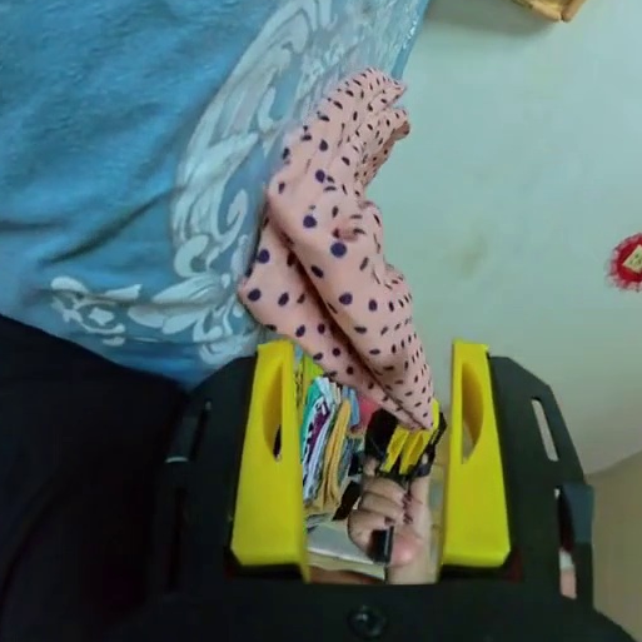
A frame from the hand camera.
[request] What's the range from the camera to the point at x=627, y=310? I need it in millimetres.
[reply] Around 1139 mm.
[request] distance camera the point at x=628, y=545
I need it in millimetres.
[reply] Its depth is about 1633 mm.
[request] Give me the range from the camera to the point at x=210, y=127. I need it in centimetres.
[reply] It's 9.3 cm away.
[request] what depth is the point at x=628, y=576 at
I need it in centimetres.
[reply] Estimated at 147.3 cm.
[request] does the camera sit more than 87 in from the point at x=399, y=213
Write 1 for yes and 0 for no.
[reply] 0
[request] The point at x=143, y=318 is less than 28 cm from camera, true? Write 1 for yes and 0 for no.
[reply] 1
